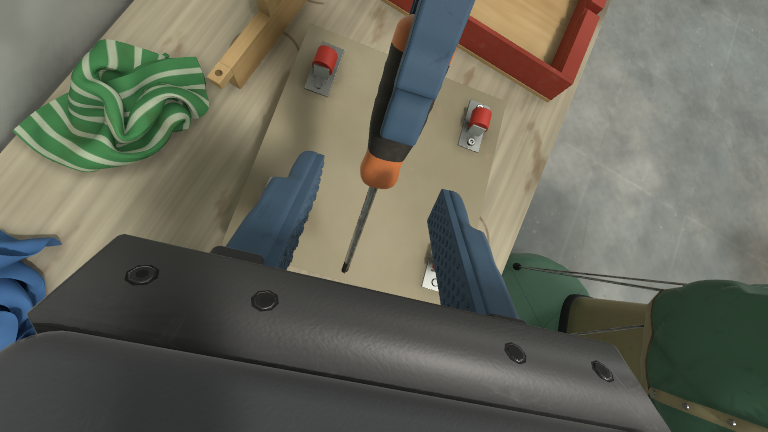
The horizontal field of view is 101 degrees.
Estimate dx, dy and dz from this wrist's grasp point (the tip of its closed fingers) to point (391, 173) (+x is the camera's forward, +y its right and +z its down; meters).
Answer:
(0.054, 0.007, -0.015)

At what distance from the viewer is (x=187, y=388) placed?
0.042 metres

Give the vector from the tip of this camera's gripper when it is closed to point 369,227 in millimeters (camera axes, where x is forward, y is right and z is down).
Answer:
(252, -16, 27)

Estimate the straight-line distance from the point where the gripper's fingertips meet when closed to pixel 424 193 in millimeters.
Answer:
279

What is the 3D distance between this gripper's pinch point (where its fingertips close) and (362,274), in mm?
257

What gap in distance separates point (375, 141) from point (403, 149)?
0.058ft

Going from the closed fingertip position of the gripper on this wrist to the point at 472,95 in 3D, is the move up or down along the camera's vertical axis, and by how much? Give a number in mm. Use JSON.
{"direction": "up", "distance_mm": 163}

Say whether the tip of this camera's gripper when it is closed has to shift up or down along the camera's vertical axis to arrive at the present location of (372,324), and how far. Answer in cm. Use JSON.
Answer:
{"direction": "down", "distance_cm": 3.3}

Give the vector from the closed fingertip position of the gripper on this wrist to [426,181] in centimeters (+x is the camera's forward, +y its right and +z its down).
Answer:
(27.6, 6.0, -3.4)

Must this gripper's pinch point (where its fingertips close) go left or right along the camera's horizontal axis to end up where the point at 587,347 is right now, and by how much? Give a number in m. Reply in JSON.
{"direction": "right", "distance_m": 0.049}

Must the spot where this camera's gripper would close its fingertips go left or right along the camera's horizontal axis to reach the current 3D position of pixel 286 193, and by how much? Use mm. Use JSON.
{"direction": "left", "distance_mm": 31}

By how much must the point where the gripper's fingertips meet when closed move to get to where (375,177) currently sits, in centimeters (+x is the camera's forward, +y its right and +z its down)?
(5.3, -0.3, -1.2)

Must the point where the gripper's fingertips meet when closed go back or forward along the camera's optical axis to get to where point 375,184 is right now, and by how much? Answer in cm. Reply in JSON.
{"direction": "forward", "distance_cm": 5.7}

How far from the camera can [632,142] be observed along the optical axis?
158.4cm

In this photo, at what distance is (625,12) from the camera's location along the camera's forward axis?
1.714 metres

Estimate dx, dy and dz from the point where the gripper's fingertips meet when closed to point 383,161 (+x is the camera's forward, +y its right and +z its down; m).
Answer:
(0.046, 0.002, -0.021)

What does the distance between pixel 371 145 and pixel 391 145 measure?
14mm

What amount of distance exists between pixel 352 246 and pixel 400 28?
16.0 centimetres

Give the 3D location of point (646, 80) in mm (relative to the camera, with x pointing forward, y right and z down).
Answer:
(1666, 1373, -709)

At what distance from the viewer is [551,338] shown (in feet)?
0.234
